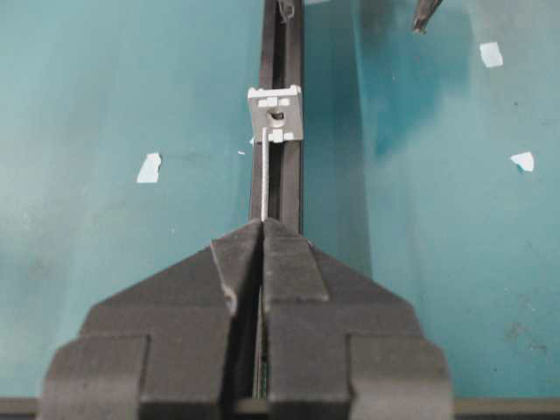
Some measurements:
The metal fitting near <276, 115> and the black rail near <282, 193> sit about 3 cm from each other.
The black rail near <282, 193> is at a depth of 22 cm.
How much farther the spot at pixel <134, 150> is than the spot at pixel <441, 258> from the camera: 5 cm.
Looking at the spot at pixel <213, 263> and the metal fitting near <276, 115>, the camera sits closer to the spot at pixel <213, 263>.
